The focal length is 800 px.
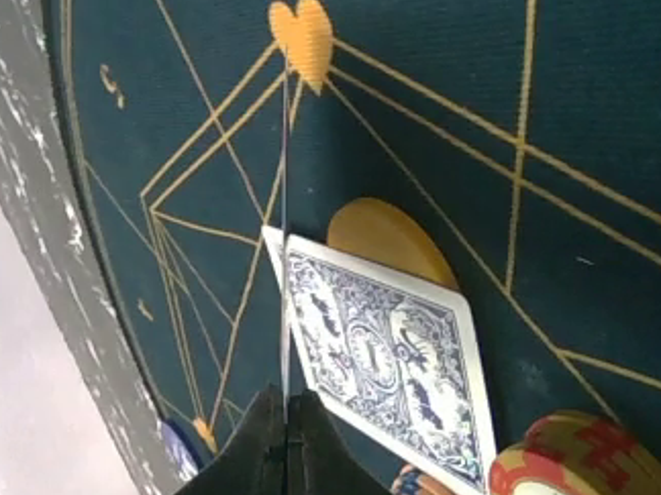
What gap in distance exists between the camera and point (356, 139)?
0.18 metres

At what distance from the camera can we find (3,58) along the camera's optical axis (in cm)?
44.1

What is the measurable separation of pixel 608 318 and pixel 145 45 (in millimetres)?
178

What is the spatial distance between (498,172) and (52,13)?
0.24 meters

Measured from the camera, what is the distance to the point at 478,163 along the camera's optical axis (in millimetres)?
153

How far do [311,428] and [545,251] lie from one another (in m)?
0.06

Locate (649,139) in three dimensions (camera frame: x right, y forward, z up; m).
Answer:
(0.046, 0.119, 0.016)

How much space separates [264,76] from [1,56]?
0.958 ft

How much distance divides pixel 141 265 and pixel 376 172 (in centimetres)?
22.5

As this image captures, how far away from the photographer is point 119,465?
853 millimetres

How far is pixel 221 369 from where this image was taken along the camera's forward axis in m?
0.35

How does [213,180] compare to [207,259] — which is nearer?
[213,180]

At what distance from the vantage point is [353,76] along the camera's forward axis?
17.2 cm

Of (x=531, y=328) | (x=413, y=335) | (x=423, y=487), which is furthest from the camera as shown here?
(x=423, y=487)

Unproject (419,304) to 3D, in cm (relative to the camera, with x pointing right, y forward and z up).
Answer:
(2.0, 18.5, -1.3)

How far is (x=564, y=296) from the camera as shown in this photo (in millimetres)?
148

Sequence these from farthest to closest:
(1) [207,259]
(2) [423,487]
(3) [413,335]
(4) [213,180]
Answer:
(1) [207,259]
(4) [213,180]
(2) [423,487]
(3) [413,335]

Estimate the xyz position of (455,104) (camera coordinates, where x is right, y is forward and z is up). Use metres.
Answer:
(0.023, 0.150, 0.026)

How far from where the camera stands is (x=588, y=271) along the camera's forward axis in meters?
0.14

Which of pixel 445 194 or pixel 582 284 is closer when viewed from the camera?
pixel 582 284

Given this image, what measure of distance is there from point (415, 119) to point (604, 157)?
0.04 m

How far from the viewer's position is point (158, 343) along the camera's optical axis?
1.393 feet

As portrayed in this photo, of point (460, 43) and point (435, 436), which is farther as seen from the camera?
point (435, 436)
